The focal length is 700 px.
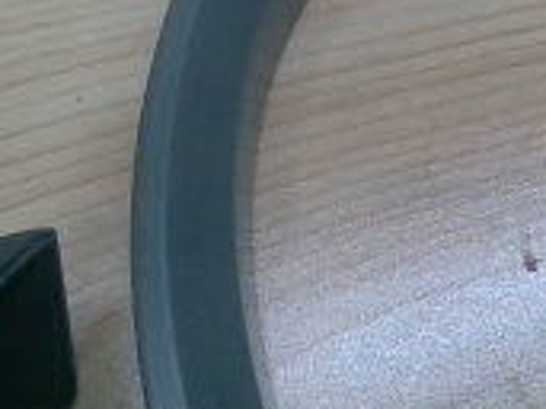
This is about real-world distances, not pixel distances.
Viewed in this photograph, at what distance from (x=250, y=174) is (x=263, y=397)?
39 millimetres

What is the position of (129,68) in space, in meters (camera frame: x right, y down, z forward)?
(-0.025, -0.024, 0.124)

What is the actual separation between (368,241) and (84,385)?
0.046m

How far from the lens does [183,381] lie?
2.97 inches

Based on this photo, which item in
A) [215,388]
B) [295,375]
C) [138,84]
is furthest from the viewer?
[138,84]

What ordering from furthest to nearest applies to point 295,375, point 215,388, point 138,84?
point 138,84, point 295,375, point 215,388

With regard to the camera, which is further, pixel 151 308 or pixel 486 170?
pixel 486 170

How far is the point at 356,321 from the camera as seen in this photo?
0.326 feet

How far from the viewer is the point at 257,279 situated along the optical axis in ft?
0.341

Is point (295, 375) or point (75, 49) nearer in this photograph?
point (295, 375)

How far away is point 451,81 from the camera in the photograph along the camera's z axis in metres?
0.117

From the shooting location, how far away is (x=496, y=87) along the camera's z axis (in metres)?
0.116

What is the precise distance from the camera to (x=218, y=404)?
0.249ft

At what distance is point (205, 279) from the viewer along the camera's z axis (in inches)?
3.27

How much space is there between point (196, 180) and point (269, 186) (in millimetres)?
24

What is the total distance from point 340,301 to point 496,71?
5.0 centimetres

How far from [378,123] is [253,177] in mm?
23

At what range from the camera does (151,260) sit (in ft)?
0.269

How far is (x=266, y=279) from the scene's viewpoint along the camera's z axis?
0.104m

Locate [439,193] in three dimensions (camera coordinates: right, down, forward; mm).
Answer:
(26, -2, 108)

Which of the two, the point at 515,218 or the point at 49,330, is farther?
the point at 515,218

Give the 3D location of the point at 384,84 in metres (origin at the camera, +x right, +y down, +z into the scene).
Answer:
(0.019, -0.020, 0.118)
